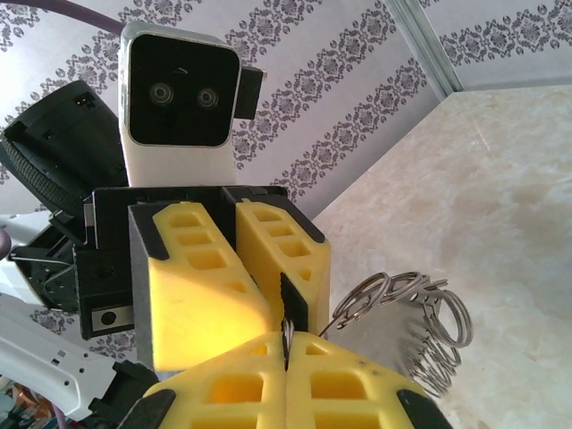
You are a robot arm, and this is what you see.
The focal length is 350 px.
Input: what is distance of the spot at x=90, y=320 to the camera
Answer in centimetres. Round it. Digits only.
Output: 15
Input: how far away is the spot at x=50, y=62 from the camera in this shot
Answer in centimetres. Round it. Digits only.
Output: 59
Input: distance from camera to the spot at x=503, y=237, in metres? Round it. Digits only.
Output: 0.39
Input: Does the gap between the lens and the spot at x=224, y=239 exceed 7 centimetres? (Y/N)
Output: Y
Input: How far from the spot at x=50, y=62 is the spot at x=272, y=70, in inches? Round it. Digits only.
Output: 15
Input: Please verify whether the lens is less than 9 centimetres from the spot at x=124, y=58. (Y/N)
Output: N
